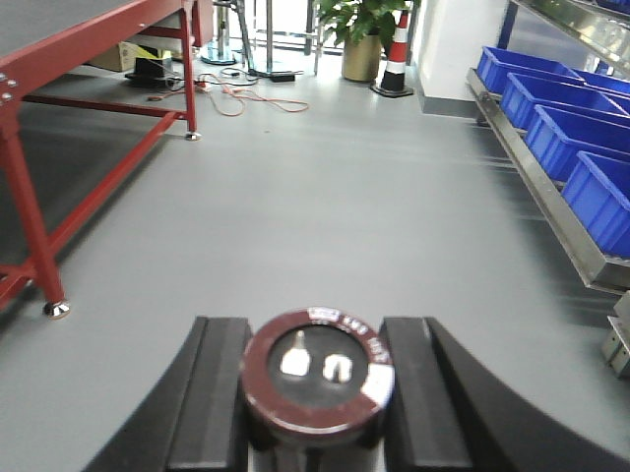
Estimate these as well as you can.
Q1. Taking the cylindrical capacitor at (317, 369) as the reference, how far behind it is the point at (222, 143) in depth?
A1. I'd say 247 centimeters.

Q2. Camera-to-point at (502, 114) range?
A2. 222 centimeters.

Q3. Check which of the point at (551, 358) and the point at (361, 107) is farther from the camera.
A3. Looks like the point at (361, 107).

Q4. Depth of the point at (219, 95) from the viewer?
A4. 310 centimeters or so.

